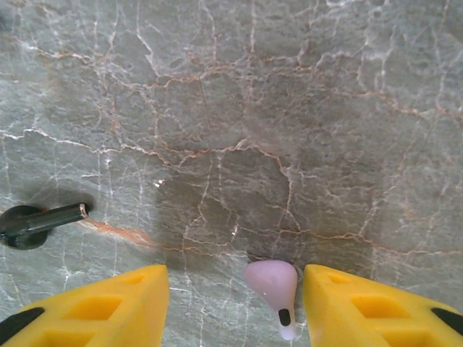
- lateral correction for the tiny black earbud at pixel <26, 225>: left: 2.7 inches
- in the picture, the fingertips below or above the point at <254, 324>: above
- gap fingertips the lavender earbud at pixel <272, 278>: 0.5 inches
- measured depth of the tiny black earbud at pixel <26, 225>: 3.7 inches
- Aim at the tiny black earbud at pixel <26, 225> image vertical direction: up
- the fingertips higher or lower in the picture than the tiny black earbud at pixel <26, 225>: lower
